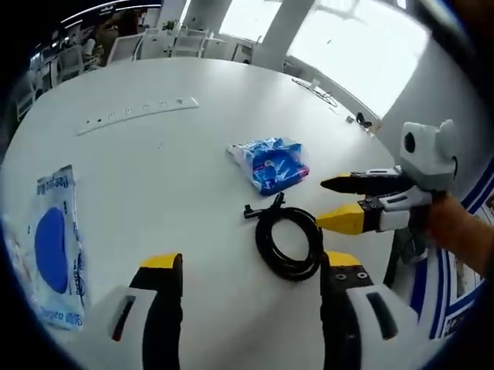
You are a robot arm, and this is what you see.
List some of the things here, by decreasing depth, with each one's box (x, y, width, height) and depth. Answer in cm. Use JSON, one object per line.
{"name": "white office chair", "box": [251, 45, 33, 27], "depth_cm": 102.1}
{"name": "blue plastic packet", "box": [228, 137, 81, 59], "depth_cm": 26.5}
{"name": "coiled black cable", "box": [244, 193, 79, 88], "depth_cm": 17.2}

